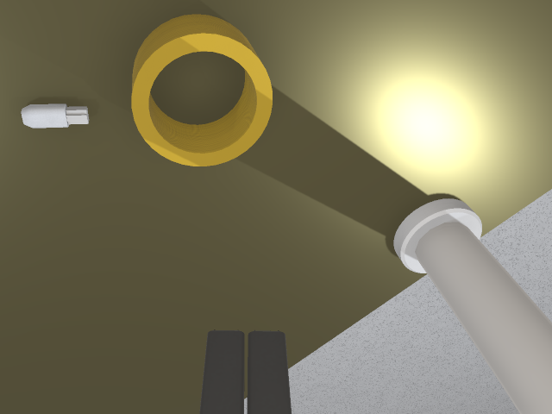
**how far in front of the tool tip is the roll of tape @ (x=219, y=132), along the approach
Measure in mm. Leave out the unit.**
268

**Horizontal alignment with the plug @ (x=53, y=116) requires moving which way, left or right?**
left

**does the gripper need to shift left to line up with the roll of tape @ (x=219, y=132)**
yep

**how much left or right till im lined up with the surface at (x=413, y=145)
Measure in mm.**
155 right

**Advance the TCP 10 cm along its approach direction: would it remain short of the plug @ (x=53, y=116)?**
yep

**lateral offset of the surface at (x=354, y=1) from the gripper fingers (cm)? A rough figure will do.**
8 right

